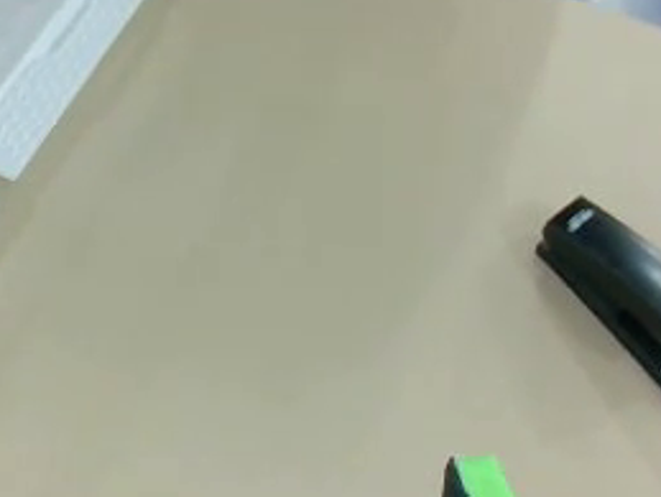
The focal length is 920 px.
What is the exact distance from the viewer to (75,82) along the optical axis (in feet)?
1.933

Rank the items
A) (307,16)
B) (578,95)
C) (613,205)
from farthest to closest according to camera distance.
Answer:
(307,16)
(578,95)
(613,205)

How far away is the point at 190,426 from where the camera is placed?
489 mm

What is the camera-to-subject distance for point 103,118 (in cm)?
58.7

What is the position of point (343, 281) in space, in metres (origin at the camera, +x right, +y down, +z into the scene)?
(0.007, 0.018, 0.518)

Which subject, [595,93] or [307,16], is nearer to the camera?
[595,93]

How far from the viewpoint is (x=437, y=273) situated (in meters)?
0.514

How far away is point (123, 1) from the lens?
600 mm

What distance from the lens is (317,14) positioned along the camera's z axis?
60.4 centimetres

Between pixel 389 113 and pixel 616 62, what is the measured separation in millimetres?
150

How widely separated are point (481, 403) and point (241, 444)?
0.128m

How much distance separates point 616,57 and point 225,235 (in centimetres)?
27.0

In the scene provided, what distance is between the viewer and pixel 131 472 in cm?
48.0

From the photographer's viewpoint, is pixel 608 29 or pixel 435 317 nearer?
pixel 435 317

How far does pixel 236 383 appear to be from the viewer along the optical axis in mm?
498

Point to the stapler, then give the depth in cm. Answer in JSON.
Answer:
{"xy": [631, 296], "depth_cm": 44.7}

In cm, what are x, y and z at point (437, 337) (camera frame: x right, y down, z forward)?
(5.8, 4.8, 49.8)

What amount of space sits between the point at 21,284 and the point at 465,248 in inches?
10.36
